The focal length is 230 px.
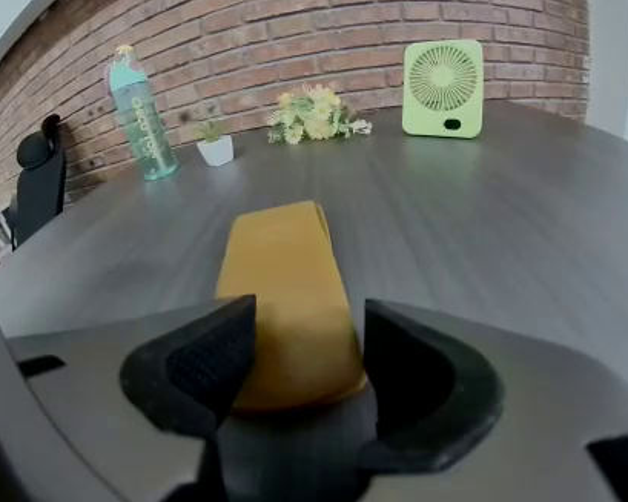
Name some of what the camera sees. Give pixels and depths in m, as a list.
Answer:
- calculator (281, 295): 0.122 m

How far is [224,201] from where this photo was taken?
272 mm

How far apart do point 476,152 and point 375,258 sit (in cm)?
24.3

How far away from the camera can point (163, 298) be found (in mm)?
164

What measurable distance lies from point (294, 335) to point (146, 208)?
0.326 m

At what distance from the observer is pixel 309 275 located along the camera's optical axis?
4.98 inches

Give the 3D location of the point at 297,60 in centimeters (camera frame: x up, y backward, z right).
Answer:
(49.9, -47.8, -4.6)

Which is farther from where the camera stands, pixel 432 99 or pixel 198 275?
pixel 432 99

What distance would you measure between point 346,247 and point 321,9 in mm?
635

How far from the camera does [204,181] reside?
1.129ft

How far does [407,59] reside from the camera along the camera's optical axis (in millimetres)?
291

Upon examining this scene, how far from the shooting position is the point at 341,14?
15.46 inches

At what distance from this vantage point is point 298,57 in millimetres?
472

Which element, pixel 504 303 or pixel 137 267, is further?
pixel 137 267

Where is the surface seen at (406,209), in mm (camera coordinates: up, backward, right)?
(35, -198, 83)

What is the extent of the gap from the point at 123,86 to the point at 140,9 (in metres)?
0.428

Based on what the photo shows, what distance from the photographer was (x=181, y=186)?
348 mm
